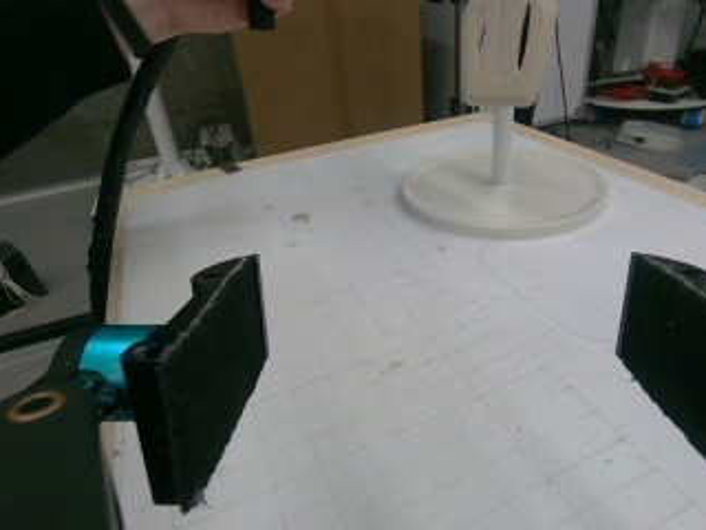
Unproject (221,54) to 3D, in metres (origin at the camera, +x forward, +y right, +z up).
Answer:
(2.214, -0.588, 0.953)

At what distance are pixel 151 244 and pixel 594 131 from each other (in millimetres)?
2774

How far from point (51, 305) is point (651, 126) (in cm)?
291.1

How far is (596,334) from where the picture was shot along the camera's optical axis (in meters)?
0.297

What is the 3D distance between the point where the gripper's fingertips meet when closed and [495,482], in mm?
156

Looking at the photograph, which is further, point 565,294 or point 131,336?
point 565,294

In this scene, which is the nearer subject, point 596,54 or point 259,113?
point 259,113

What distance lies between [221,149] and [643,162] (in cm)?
205.0

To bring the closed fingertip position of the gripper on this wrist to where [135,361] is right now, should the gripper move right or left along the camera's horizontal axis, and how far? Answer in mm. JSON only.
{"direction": "left", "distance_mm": 47}

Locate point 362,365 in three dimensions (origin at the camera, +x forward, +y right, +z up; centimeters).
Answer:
(30.2, 0.7, -6.3)

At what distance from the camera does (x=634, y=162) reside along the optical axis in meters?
2.244

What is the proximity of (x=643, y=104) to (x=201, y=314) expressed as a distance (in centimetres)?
307.9

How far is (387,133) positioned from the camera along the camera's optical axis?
0.710 m

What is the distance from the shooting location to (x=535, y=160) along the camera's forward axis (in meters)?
0.530

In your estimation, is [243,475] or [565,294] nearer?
[243,475]

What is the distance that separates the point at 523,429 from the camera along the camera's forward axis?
24.5 cm

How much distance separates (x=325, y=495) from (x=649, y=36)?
3.332 metres

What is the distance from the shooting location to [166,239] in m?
0.489

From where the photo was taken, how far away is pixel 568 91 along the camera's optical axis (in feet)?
7.783

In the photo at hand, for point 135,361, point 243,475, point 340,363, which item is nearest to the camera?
point 135,361

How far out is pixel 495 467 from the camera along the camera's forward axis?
0.229m

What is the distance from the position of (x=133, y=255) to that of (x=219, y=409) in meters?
0.428

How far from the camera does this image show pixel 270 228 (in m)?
0.484

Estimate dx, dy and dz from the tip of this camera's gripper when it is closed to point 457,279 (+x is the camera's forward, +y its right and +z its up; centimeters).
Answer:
(25.7, 6.4, -0.5)

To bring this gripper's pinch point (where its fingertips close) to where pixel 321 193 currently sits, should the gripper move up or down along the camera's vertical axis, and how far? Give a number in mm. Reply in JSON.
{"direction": "up", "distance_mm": 87}

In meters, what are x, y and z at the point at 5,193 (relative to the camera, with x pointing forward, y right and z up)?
(2.452, -1.673, 0.347)

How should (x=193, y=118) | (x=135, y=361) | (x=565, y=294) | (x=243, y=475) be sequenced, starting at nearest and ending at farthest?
(x=135, y=361) → (x=243, y=475) → (x=565, y=294) → (x=193, y=118)
